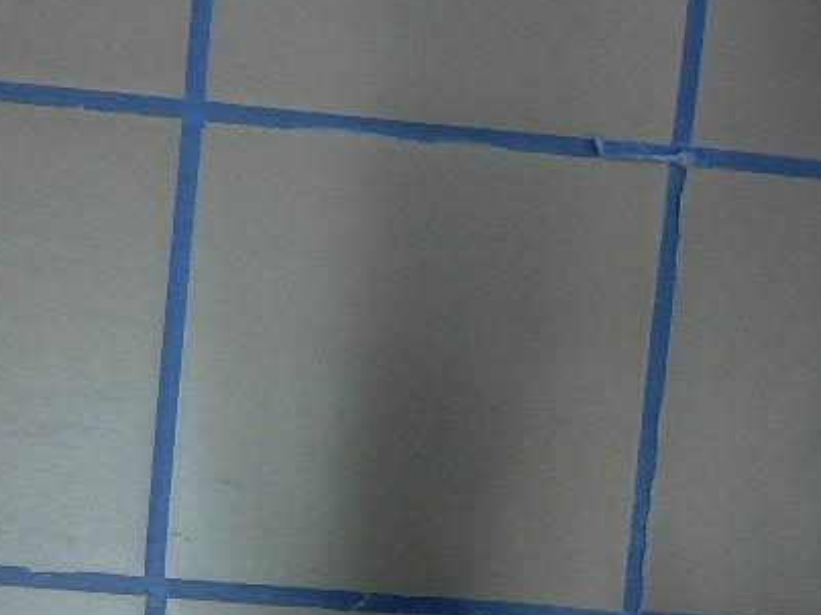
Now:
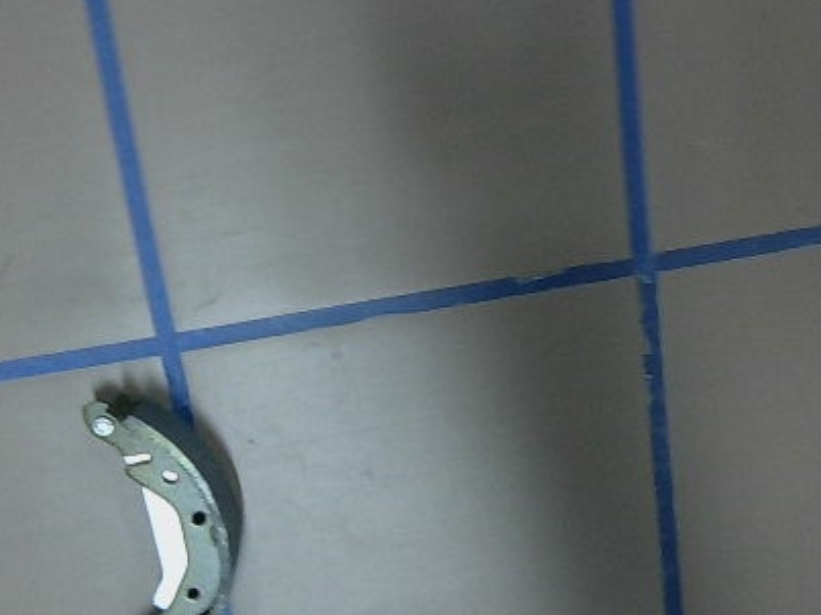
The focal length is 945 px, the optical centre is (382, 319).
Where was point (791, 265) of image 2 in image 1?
out of view
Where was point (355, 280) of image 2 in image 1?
out of view
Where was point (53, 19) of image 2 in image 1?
out of view
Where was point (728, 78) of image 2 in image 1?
[267, 430]
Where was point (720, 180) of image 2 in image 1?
[244, 522]
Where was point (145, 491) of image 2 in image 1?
out of view
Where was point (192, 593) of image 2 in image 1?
out of view
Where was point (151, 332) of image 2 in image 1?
out of view
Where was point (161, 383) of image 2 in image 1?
out of view
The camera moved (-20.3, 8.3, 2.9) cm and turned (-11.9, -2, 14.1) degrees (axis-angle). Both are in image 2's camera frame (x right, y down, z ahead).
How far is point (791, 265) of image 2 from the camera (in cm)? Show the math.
Match in image 1: out of view, so can't triangulate
Estimated depth: about 47.5 cm
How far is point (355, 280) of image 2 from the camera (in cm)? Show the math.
Match in image 1: out of view, so can't triangulate
Estimated depth: about 46.8 cm
